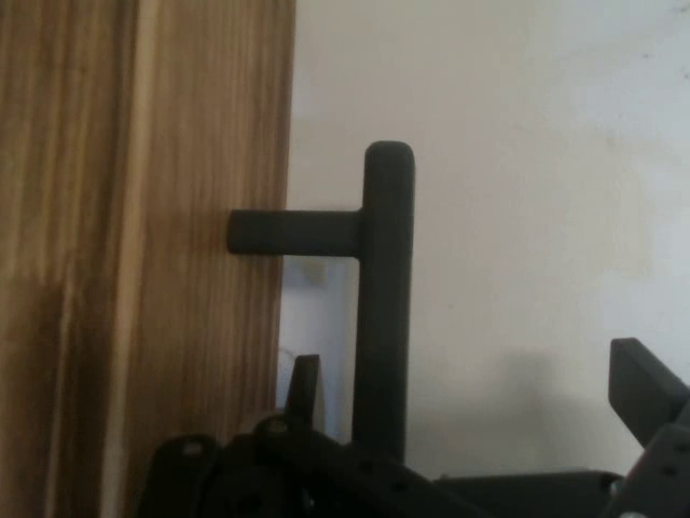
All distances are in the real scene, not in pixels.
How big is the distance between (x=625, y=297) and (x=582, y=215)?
3.1cm

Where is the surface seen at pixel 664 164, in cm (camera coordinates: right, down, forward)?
(10.7, -3.1, 22.1)

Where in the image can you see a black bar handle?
(385,302)

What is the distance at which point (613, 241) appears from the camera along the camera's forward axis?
0.220m

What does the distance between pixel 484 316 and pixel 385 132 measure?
0.241 feet

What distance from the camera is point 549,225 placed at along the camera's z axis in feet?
0.732

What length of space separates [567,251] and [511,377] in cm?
4.6

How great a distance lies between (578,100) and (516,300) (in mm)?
72

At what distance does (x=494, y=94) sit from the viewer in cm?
23.0

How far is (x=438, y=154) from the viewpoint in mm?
230

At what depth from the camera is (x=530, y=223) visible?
8.81 inches

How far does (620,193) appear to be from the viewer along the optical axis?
22.2cm

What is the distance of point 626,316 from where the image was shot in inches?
8.54

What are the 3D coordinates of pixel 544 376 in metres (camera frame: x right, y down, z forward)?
(0.066, 0.039, 0.218)

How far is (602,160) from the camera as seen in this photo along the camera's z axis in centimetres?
22.3
